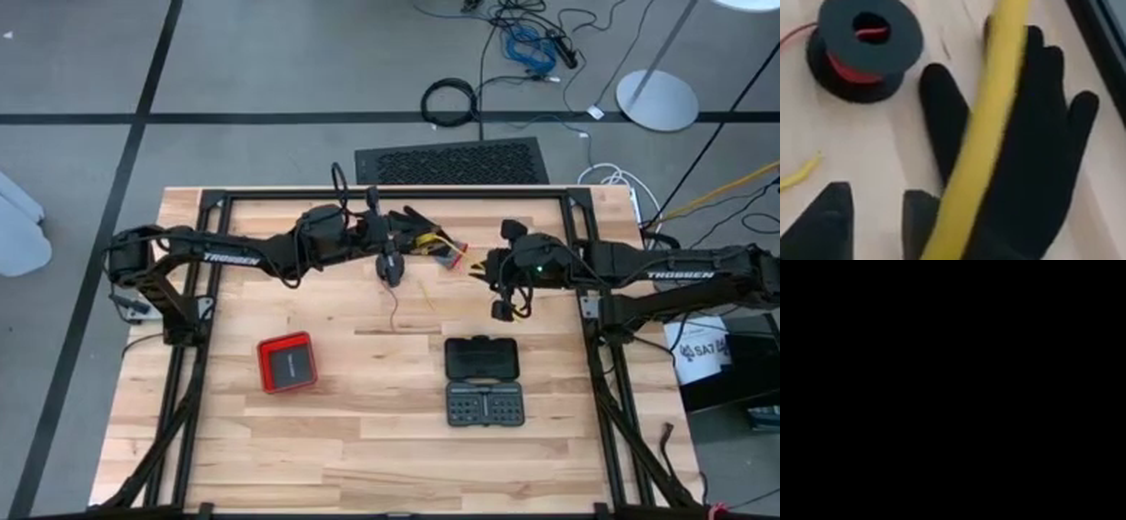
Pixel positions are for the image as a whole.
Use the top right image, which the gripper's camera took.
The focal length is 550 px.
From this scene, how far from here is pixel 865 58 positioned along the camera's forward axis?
317 mm

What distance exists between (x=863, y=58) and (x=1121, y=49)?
0.704 feet

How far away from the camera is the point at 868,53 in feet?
1.050

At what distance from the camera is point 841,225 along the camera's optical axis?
0.277 ft

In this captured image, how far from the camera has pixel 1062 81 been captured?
40.8 cm

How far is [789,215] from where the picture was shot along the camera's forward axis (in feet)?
0.939

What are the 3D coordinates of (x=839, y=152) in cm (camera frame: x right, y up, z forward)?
(-6.7, -1.4, 31.8)

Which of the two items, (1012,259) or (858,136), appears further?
(858,136)

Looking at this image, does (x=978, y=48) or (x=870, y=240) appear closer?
(x=870, y=240)

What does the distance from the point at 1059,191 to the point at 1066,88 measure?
0.317 feet

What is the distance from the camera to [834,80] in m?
0.332

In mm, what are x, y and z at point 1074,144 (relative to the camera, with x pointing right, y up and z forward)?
(76, -9, 383)

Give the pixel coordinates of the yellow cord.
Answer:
(961, 215)

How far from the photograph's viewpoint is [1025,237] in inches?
13.19

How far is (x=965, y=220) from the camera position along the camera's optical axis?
0.080 meters

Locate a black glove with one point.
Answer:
[1012,139]

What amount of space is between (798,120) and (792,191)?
0.045 meters

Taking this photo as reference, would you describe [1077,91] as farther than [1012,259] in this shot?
Yes

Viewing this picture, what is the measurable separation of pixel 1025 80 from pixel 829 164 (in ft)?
0.491
